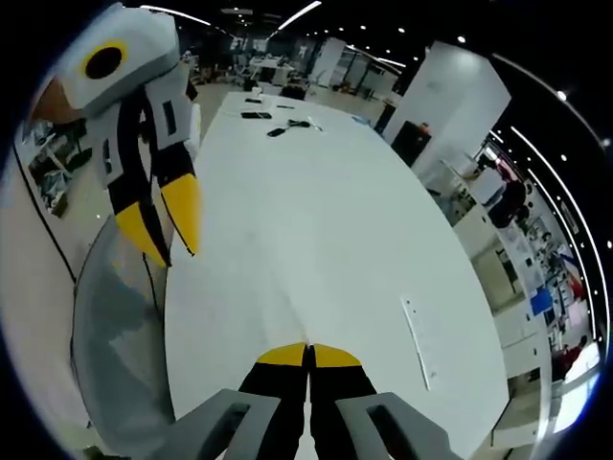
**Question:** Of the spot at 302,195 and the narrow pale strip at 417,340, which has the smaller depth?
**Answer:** narrow pale strip at 417,340

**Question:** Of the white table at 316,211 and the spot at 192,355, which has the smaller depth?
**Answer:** spot at 192,355

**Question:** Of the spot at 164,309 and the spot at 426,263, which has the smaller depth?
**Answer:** spot at 164,309

